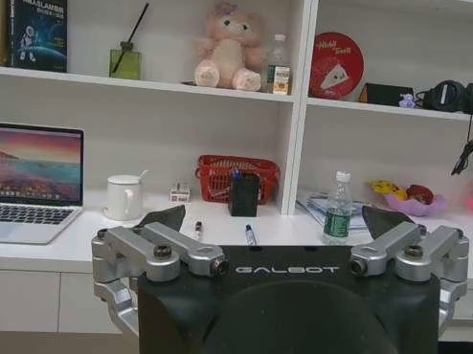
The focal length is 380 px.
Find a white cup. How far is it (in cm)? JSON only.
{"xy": [124, 200], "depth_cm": 91.0}
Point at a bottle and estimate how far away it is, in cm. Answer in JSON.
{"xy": [340, 200], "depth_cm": 88.5}
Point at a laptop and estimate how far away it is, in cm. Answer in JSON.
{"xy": [18, 172], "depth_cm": 91.6}
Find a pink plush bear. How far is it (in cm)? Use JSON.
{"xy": [232, 52], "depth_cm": 114.2}
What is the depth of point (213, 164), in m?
1.269
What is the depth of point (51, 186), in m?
0.931
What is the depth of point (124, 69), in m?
1.194
